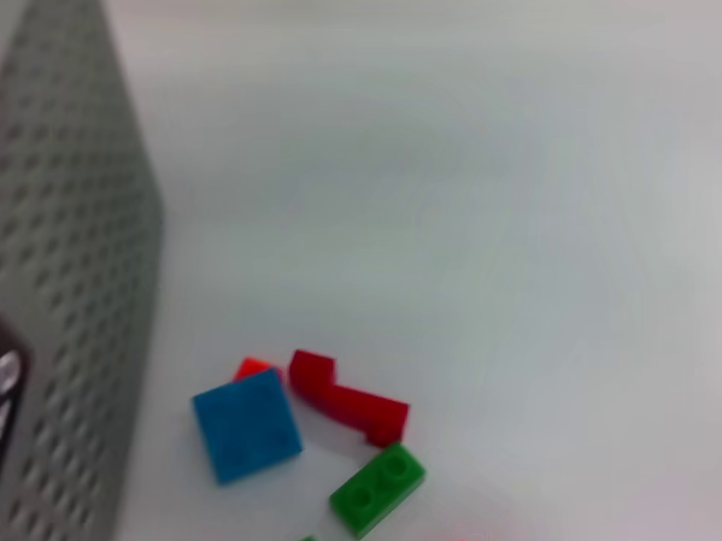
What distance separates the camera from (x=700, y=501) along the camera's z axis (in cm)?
24.8

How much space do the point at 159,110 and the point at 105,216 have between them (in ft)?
0.476

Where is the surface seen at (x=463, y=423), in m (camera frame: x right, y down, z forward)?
(0.037, 0.055, 0.265)

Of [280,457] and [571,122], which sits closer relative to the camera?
[280,457]

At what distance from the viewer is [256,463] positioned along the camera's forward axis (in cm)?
24.8

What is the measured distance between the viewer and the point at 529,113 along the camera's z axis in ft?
1.160

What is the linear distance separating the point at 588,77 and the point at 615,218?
0.088 meters

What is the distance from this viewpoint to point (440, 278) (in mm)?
301

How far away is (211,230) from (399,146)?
0.096 m

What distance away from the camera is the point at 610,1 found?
0.400 meters

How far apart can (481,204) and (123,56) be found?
0.672 ft

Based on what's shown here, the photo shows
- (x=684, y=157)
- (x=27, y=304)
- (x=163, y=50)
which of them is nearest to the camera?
(x=27, y=304)

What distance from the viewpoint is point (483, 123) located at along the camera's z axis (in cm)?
35.1

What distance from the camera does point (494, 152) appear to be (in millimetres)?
340

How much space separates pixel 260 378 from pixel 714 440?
0.523ft

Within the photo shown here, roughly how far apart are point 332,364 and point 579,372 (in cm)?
9.2

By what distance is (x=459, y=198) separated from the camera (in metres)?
0.325

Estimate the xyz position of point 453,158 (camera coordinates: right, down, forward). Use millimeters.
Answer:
(43, -52, 338)

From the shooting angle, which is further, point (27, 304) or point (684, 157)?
point (684, 157)

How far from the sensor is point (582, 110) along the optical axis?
35.4cm

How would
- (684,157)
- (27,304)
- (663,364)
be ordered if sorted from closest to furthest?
1. (27,304)
2. (663,364)
3. (684,157)

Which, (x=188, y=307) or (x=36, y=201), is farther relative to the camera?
(x=188, y=307)

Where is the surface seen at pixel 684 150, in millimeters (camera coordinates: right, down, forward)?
(146, -54, 338)
